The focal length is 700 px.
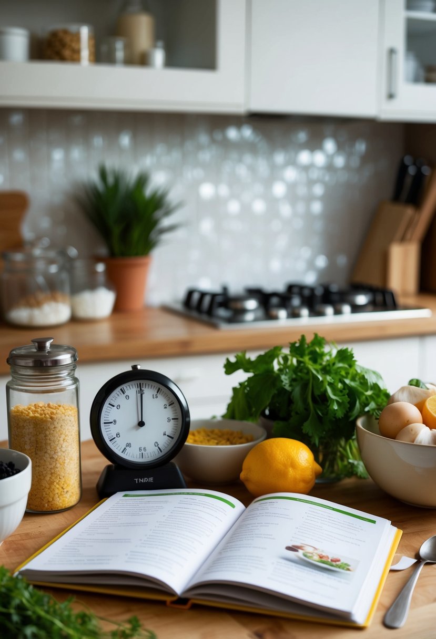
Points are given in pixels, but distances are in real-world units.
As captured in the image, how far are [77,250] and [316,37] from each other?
1133 mm

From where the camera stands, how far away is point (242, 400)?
1.19 meters

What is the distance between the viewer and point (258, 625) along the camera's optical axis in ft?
2.42

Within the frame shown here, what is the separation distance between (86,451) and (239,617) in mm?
607

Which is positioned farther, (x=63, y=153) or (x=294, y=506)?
(x=63, y=153)

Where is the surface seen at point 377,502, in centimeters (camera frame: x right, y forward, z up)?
(24, 105, -27)

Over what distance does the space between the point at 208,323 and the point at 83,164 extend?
771 mm

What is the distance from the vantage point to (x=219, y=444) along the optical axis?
1104mm

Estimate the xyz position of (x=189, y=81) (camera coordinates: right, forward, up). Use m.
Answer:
(-0.09, 2.26, 0.77)

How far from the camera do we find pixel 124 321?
7.89ft

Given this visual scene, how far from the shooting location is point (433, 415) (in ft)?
3.30

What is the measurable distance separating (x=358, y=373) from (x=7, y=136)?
1.79 metres

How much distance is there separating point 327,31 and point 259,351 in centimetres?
114

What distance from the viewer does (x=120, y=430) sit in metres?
1.03

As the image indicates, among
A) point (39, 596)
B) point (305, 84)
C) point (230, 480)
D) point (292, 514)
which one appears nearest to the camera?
point (39, 596)

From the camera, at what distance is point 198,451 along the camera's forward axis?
1.07 metres

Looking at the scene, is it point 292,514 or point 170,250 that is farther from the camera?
point 170,250

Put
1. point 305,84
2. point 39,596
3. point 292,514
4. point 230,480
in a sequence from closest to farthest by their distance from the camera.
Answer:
point 39,596 < point 292,514 < point 230,480 < point 305,84

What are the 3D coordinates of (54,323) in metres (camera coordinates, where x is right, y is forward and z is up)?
(-0.52, 2.24, -0.01)

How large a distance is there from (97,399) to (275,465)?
0.27 meters

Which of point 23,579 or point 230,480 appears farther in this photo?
point 230,480

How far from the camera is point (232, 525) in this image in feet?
3.06

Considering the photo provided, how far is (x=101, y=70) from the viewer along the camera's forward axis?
2.15m
